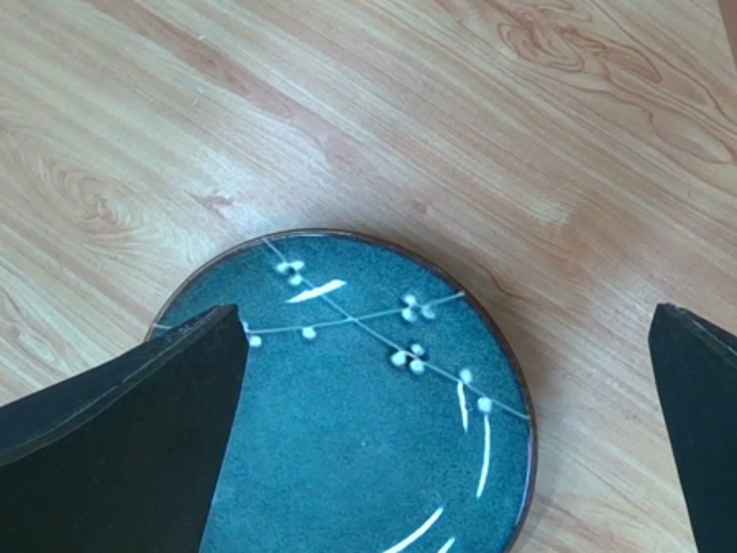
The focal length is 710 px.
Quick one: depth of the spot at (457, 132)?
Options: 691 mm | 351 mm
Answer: 351 mm
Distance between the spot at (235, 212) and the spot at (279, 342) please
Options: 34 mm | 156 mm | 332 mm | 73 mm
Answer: 73 mm
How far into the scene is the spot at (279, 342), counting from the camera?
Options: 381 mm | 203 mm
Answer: 381 mm
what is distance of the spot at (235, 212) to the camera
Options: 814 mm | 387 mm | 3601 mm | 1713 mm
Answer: 387 mm
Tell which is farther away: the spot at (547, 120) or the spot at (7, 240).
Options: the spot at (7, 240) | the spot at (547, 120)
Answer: the spot at (7, 240)
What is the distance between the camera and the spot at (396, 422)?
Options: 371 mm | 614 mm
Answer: 371 mm
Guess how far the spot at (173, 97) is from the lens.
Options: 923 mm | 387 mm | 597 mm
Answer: 387 mm
